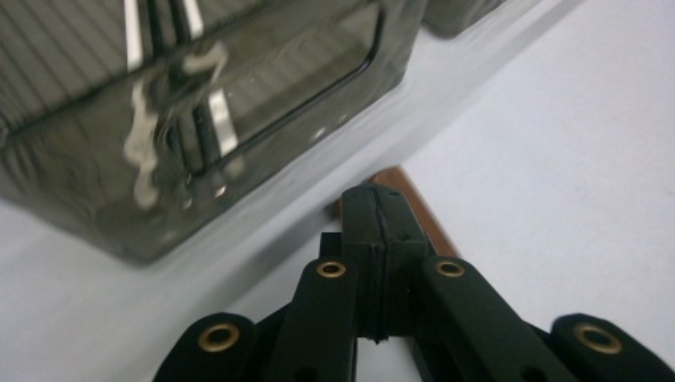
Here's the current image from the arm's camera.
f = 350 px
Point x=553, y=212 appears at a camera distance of 147 mm.
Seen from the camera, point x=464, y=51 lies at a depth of 190 mm.
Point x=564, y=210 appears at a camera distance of 148 mm.
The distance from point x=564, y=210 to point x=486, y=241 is 40 mm.
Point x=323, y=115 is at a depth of 143 mm.
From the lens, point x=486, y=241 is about 140 mm away.
